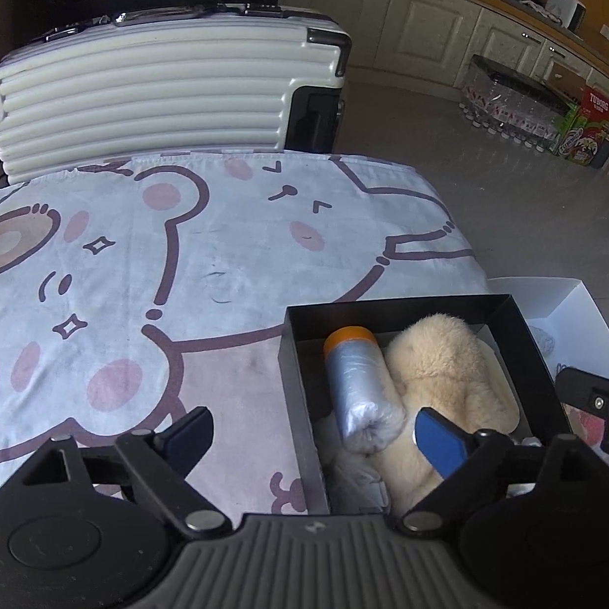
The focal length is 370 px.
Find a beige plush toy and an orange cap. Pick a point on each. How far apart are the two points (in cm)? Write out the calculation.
Beige plush toy: pixel (434, 360), depth ~ 24.1 cm
Orange cap: pixel (349, 333), depth ~ 27.5 cm
Difference in the image plane ~ 5.8 cm
Depth difference = 27.5 - 24.1 = 3.4 cm
Total distance = sqrt(difference in the image plane**2 + depth difference**2) = sqrt(5.8**2 + 3.4**2) = 6.7 cm
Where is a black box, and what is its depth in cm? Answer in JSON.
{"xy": [489, 313], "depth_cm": 31.6}
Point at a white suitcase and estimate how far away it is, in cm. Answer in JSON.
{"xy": [143, 81], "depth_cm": 33.4}
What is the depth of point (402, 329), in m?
0.304
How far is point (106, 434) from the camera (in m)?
0.242
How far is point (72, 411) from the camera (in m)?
0.245
